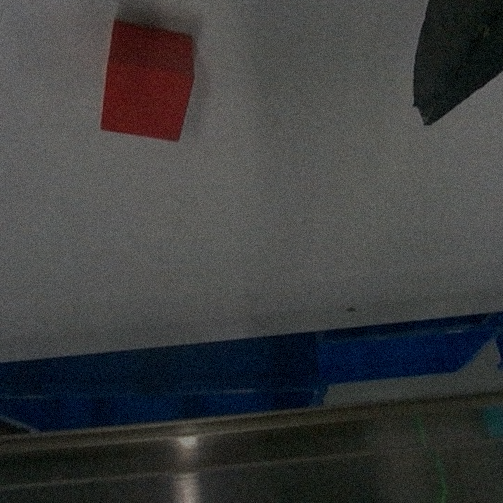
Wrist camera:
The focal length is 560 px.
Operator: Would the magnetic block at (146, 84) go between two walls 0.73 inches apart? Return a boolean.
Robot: False
